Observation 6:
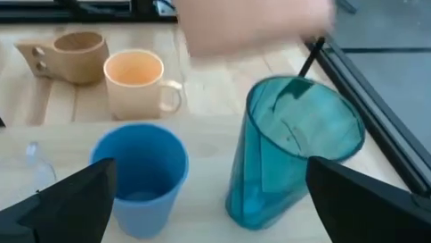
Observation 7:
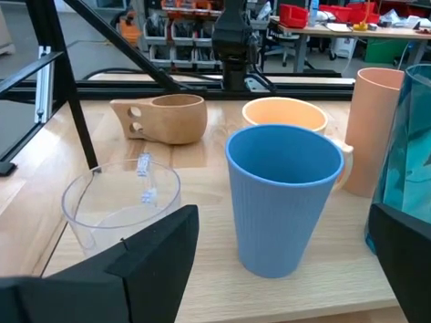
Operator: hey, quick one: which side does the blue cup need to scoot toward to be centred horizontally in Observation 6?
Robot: right
